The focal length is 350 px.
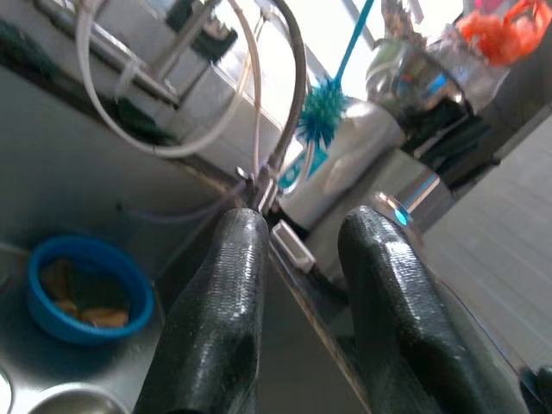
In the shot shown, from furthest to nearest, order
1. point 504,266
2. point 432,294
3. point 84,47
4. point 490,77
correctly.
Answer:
1. point 504,266
2. point 490,77
3. point 84,47
4. point 432,294

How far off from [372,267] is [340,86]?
40.5 centimetres

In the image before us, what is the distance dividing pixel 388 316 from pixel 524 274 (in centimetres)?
73.1

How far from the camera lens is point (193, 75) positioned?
477 millimetres

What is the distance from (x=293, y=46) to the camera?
40.1 cm

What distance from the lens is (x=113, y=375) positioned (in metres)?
0.42

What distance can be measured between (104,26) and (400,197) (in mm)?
451

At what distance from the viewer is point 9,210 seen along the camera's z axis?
421mm

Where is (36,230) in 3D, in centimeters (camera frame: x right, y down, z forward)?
(-31.9, 3.0, 45.3)

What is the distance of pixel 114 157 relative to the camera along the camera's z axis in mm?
446

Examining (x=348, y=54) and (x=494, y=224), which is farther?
(x=494, y=224)

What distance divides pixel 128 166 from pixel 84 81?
0.12 meters

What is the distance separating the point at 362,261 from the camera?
0.08 meters

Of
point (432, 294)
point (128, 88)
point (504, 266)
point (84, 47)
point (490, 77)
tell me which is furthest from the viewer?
point (504, 266)

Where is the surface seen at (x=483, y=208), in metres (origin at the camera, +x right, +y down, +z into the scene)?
(0.430, 0.001, 0.715)

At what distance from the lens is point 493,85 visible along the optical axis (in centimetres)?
49.7

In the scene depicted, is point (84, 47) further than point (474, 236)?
No

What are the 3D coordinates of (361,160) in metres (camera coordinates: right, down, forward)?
(0.134, -0.075, 0.549)

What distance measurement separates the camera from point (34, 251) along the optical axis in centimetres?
42.3

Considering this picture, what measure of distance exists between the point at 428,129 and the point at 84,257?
1.756 feet

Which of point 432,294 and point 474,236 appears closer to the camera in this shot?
point 432,294

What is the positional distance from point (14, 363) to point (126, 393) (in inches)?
4.96

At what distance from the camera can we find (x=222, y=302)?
0.06m
